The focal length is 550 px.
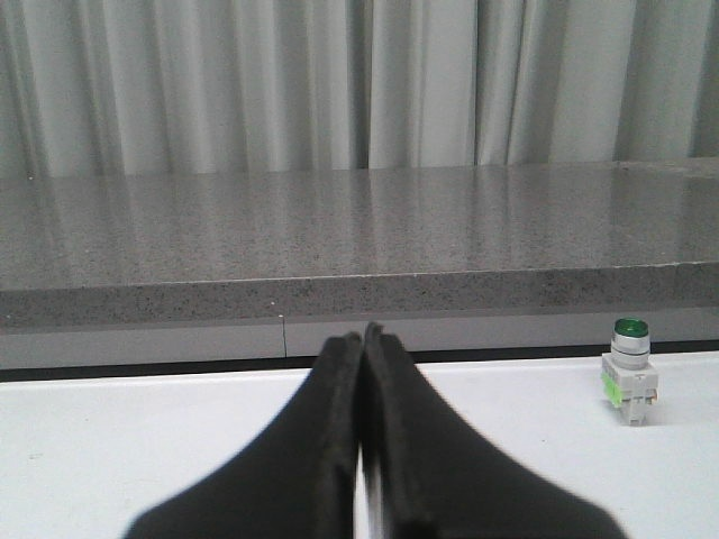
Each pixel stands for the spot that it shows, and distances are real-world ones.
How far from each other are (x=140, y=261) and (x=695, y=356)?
0.571 metres

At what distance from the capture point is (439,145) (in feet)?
3.686

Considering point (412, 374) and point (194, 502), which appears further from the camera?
point (412, 374)

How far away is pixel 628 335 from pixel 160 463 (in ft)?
1.214

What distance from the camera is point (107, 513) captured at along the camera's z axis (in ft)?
1.216

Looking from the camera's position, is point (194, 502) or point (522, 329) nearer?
point (194, 502)

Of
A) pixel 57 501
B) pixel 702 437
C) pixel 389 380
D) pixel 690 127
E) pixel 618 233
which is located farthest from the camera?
pixel 690 127

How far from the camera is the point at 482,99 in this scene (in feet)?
3.660

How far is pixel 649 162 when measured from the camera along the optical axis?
1.113 meters

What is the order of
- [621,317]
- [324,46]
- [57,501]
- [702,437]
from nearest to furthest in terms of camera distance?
[57,501] < [702,437] < [621,317] < [324,46]

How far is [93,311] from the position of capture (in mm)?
519

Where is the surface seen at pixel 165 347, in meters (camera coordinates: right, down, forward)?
(-0.191, 0.101, 0.543)

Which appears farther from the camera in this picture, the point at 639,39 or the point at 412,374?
the point at 639,39

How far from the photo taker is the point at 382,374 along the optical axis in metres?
0.099

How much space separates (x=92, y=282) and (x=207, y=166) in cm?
63.3

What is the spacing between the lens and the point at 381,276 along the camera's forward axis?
51.7cm

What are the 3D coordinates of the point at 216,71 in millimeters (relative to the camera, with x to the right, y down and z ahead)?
(-281, -338, 1080)

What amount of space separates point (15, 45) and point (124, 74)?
8.62 inches

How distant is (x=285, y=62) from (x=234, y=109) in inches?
5.74

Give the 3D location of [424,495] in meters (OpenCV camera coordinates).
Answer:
(0.007, 0.028, 0.061)

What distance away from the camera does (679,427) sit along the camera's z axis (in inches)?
17.35

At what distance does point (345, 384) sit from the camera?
0.314 ft

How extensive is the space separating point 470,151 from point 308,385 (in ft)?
3.545
